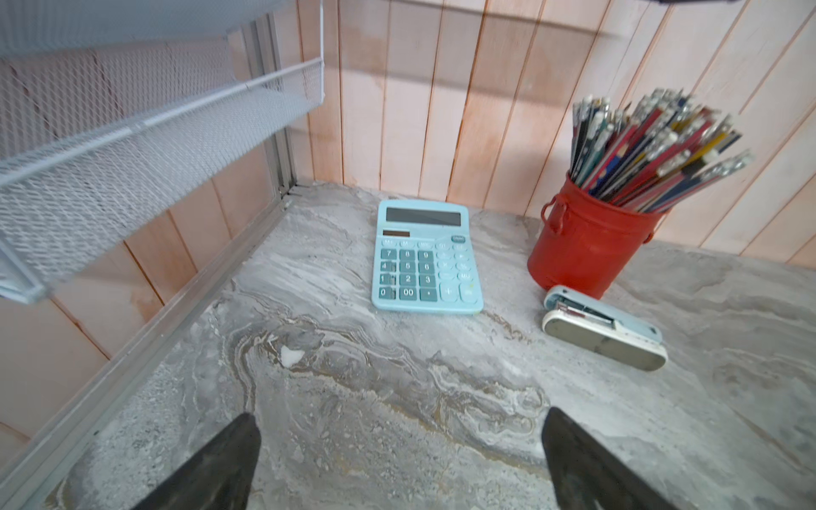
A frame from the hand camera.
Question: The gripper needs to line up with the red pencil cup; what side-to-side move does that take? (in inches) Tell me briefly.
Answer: About 7.4 in right.

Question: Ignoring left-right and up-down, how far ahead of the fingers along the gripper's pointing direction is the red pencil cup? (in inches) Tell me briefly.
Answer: 7.7 in more.

